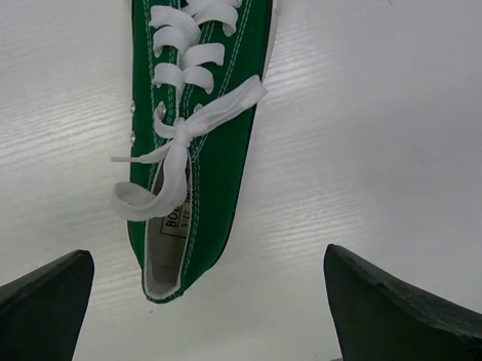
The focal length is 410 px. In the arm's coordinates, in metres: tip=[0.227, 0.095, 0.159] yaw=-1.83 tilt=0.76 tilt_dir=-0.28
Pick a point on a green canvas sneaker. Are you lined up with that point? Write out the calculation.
Green canvas sneaker: at (204, 10)
Spot straight below the gripper: (209, 223)
Error right in the picture ~ -0.002 m
Error up in the picture ~ 0.111 m
Picture right, in the arm's axes = (cos(yaw), sin(yaw)) = (cos(-1.83), sin(-1.83)) = (-0.256, -0.967)
Picture up, in the arm's axes = (-sin(yaw), cos(yaw)) = (0.967, -0.256)
Move = error right * picture right + error up * picture up = -0.002 * (-0.256, -0.967) + 0.111 * (0.967, -0.256) = (0.108, -0.026) m
New position = tip + move = (0.227, 0.095) + (0.108, -0.026) = (0.335, 0.069) m
Length of the move = sqrt(0.108**2 + (-0.026)**2) = 0.111 m
Lined up (within 0.02 m)? 0.111 >= 0.02, so no
